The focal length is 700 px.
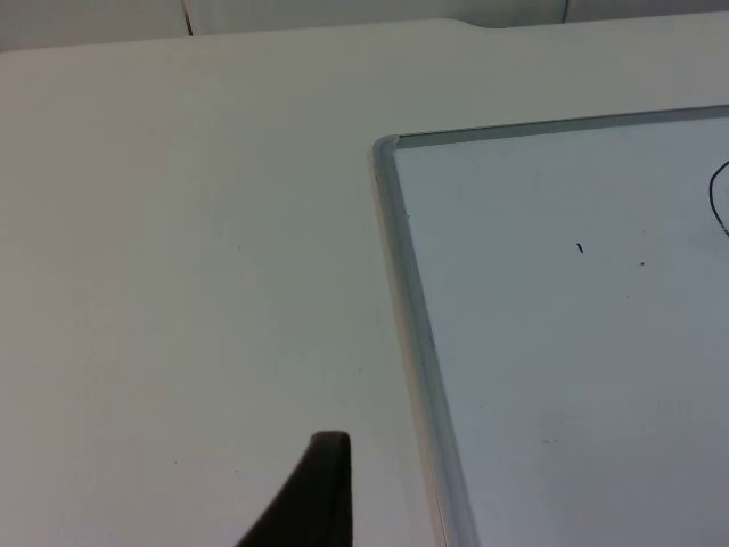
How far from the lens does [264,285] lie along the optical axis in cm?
49.7

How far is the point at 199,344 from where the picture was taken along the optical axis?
464mm

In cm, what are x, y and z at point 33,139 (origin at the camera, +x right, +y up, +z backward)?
(-28.5, 12.5, -60.0)

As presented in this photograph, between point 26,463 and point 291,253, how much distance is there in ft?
0.715

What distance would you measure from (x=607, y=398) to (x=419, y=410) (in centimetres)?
11.7

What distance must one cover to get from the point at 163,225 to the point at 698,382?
15.38 inches

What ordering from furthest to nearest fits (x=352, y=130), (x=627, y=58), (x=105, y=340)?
(x=627, y=58) > (x=352, y=130) > (x=105, y=340)

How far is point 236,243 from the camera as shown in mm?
523

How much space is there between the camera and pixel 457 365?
453 millimetres

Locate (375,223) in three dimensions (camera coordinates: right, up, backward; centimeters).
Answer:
(0.5, 4.8, -53.7)

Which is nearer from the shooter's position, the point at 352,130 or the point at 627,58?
the point at 352,130

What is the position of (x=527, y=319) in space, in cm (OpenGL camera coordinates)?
(10.8, -2.3, -47.7)

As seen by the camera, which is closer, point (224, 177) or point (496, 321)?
point (496, 321)

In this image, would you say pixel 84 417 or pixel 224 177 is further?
pixel 224 177

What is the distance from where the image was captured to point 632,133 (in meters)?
0.606

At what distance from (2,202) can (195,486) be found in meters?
0.299

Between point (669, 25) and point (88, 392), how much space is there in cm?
65.9

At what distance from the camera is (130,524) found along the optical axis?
38.5 centimetres

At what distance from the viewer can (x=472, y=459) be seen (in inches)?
16.11

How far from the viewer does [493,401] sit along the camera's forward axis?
435 millimetres

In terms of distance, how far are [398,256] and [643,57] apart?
1.188 feet

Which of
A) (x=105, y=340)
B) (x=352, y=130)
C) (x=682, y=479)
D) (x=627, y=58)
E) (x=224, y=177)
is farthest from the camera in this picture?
(x=627, y=58)

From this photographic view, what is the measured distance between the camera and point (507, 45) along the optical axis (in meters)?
0.704
